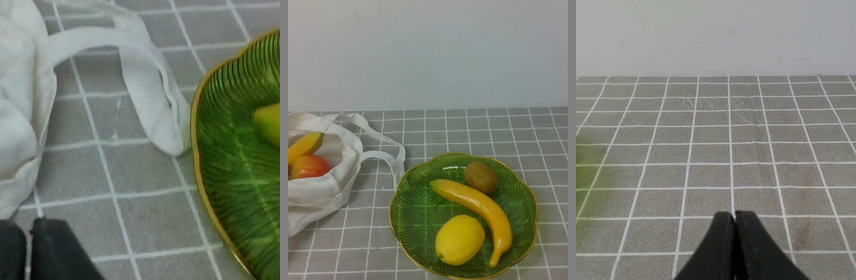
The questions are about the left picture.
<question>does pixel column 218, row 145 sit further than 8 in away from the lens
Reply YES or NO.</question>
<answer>YES</answer>
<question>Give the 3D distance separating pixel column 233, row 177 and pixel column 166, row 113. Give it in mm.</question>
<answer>59 mm</answer>
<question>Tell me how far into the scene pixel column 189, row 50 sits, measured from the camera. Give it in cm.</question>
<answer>50.3 cm</answer>
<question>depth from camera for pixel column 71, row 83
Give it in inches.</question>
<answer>17.9 in</answer>
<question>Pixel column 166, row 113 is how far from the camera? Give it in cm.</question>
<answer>44.9 cm</answer>
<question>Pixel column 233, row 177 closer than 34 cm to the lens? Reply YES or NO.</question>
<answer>NO</answer>
